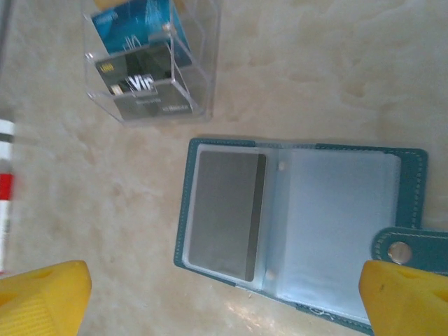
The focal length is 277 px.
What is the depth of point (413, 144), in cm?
15.1
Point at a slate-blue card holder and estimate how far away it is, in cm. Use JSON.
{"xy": [301, 224], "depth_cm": 16.7}
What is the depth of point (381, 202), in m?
0.15
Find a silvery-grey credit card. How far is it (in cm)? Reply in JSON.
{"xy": [224, 210], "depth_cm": 19.7}
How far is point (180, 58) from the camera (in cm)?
20.0
